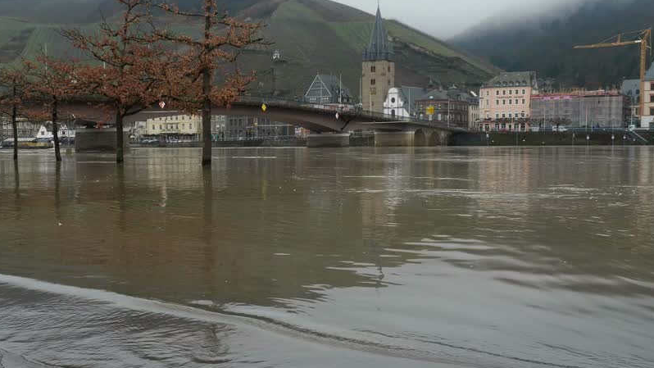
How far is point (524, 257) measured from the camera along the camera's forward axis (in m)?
9.91

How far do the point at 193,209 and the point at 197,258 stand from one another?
22.9 ft

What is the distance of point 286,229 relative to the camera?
12.7 meters

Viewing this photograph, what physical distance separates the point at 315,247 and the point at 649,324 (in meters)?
5.31

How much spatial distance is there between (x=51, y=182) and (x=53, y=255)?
18124 mm

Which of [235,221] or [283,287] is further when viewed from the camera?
[235,221]

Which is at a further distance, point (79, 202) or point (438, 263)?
point (79, 202)

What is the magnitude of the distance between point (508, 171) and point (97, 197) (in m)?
21.9

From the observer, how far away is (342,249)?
10573 millimetres

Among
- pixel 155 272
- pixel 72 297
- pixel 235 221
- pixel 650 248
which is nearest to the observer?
pixel 72 297

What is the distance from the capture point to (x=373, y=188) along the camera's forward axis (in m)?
23.3

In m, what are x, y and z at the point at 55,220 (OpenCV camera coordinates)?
(-5.30, 0.70, 14.11)

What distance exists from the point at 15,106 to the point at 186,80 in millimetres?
21464

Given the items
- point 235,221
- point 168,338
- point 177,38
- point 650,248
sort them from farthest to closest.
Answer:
point 177,38, point 235,221, point 650,248, point 168,338

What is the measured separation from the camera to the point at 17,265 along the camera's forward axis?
9.04 metres

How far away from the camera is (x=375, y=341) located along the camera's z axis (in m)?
5.65

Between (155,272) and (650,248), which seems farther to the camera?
(650,248)

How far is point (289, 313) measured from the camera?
6.57m

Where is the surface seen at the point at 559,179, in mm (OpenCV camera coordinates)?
(9062, -179, 29173)

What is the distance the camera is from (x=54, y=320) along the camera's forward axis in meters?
6.24

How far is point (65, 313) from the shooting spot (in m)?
6.49

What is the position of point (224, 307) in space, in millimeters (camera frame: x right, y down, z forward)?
(-961, 1155, 6789)

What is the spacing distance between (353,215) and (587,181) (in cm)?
1511
